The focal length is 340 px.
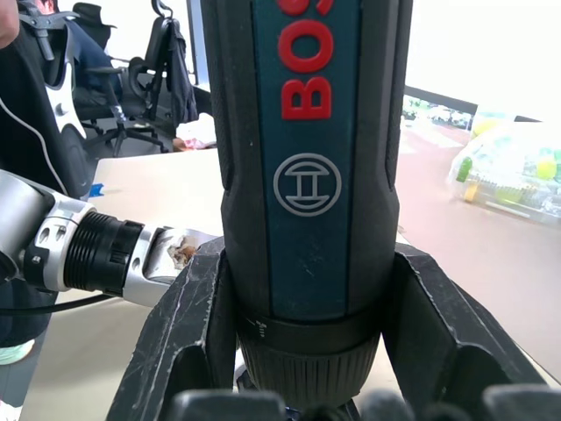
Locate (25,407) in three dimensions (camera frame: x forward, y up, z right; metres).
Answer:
(0.232, -0.137, -0.174)

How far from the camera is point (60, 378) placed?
25.2 cm

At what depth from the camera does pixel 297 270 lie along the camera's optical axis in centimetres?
6.6

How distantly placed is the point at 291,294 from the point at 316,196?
2.1cm

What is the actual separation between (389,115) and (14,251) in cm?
26.4

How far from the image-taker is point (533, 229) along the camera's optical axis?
44.7 centimetres

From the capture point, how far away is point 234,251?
0.070 m

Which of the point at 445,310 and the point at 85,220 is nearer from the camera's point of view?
the point at 445,310

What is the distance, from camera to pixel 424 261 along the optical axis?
0.074m

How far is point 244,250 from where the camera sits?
2.67 inches

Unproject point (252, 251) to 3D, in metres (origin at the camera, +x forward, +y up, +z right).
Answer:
(0.067, -0.009, -0.006)

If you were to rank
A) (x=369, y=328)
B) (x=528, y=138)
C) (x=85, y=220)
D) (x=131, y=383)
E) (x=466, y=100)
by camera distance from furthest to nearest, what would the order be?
(x=466, y=100)
(x=528, y=138)
(x=85, y=220)
(x=369, y=328)
(x=131, y=383)

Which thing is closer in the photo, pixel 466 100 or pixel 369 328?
pixel 369 328

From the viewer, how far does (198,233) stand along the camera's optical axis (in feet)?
0.842

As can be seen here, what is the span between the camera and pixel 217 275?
7.0 cm

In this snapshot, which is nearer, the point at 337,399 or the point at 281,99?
the point at 281,99

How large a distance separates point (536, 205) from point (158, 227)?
1.614 ft

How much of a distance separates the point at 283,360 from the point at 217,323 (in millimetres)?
21

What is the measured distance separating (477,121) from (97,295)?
29.95 inches

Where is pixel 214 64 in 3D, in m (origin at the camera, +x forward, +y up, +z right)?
(0.060, 0.025, -0.012)

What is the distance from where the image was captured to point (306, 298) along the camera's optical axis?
6.8cm

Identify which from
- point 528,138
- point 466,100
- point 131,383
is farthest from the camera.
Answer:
point 466,100
